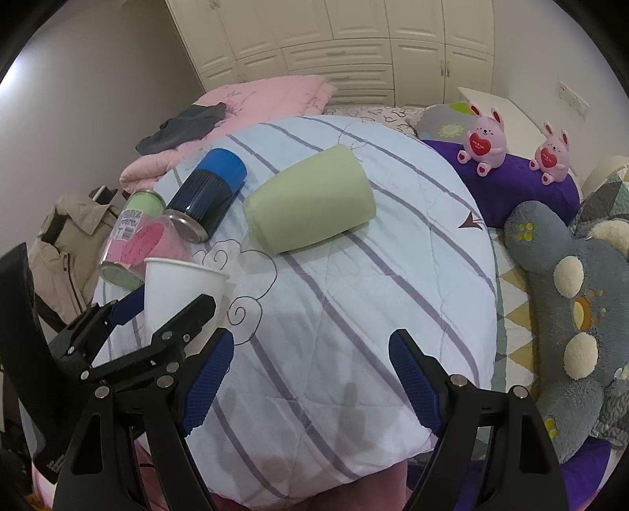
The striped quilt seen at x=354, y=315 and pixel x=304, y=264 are 7 cm apart.
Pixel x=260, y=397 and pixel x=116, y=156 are 273 cm apart.
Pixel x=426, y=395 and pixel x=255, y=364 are 14 cm apart.
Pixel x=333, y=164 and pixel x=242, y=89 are 133 cm apart.
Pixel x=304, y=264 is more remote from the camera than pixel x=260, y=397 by 6 cm.
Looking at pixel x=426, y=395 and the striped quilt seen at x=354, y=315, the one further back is the striped quilt seen at x=354, y=315.
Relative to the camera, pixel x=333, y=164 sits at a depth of 18 cm.
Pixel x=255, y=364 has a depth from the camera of 18 cm.
